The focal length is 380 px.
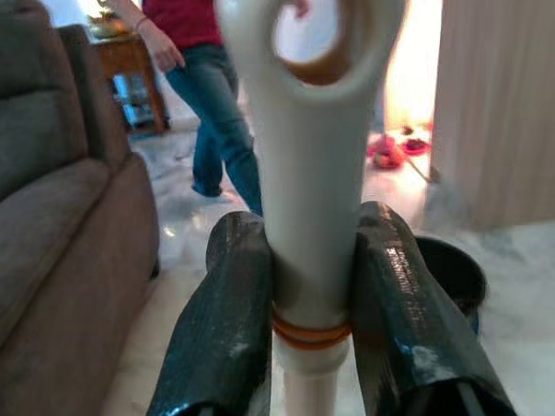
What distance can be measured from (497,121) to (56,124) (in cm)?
119.1

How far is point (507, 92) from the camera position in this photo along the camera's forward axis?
103.3cm

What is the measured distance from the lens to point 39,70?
2.868ft

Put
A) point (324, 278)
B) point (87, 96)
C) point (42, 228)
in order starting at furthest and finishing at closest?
1. point (87, 96)
2. point (42, 228)
3. point (324, 278)

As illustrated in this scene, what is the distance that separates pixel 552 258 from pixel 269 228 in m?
1.380

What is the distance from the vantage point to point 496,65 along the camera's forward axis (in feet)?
3.477

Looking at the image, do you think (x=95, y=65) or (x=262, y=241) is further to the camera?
(x=95, y=65)

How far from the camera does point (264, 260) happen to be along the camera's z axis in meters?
0.078

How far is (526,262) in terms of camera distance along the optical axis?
3.771 ft

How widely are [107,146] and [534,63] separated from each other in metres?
1.172

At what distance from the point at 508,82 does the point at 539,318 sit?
64.0 centimetres

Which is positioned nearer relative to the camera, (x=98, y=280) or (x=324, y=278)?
(x=324, y=278)

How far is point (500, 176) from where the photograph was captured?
117.7cm

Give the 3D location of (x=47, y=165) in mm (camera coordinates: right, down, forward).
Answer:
(-551, -102, 906)

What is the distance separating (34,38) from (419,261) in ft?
3.486

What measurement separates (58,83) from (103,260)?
0.436m

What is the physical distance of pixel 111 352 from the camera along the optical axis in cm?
89.2

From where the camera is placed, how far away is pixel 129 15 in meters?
1.181

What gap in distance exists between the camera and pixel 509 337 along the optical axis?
940mm

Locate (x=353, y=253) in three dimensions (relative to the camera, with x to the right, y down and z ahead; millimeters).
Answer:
(17, 10, 82)

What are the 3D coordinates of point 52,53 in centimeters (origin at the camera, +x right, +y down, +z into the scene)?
(-53.2, -36.5, 89.6)

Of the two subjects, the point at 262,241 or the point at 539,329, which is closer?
the point at 262,241

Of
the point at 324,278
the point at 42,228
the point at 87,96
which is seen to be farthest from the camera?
the point at 87,96
